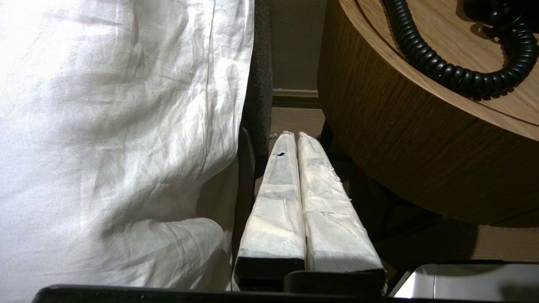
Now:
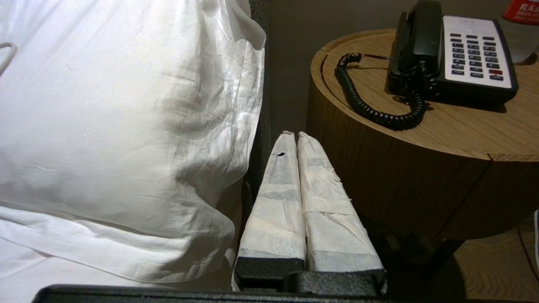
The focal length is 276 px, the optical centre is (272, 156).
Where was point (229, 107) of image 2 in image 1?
[200, 55]
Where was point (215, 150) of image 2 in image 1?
[179, 147]
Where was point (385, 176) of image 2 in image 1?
[440, 162]
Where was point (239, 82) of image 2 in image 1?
[213, 7]
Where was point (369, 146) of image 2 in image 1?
[426, 121]
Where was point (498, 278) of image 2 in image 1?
hidden
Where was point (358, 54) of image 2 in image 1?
out of view
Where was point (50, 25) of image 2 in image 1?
out of view
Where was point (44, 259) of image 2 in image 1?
out of view
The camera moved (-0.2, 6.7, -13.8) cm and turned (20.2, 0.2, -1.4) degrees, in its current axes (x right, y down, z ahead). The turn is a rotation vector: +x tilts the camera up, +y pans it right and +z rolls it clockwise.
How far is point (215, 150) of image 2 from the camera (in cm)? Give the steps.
Same point in image 1: (179, 147)
Lens distortion: small
With the camera's turn undone = (179, 147) rotated by (-20.2, -0.2, 1.4) degrees = (172, 245)
Disparity in y = 245 − 150 = 95 px
Pixels from centre = 245 − 156 = 89 px
Depth = (focal length × move down − pixels from centre × move ahead) ÷ disparity = (276 × 6.7 − 89 × (-13.8)) ÷ 95 = (1849.2 − (-1228.2)) ÷ 95 = 3077.4 ÷ 95 = 32.4 cm
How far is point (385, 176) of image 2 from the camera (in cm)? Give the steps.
Same point in image 1: (440, 162)
Lens distortion: small
With the camera's turn undone = (440, 162) rotated by (-20.2, -0.2, 1.4) degrees = (450, 269)
Disparity in y = 269 − 176 = 93 px
Pixels from centre = 269 − 156 = 113 px
Depth = (focal length × move down − pixels from centre × move ahead) ÷ disparity = (276 × 6.7 − 113 × (-13.8)) ÷ 93 = (1849.2 − (-1559.4)) ÷ 93 = 3408.6 ÷ 93 = 36.7 cm
